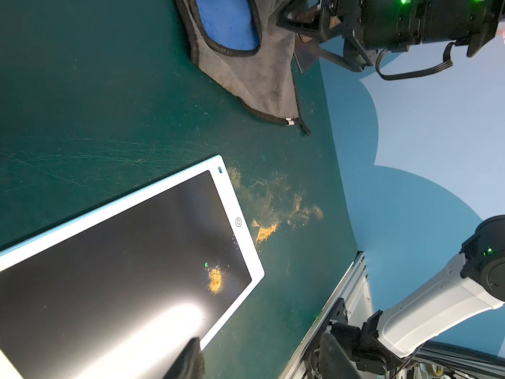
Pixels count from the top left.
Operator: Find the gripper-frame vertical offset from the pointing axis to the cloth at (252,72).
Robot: Shift 7.7 centimeters up.
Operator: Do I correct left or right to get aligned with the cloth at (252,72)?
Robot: Left, as far as I can tell.
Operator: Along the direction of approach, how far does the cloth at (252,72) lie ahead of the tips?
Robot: About 38.1 centimeters, forward only.
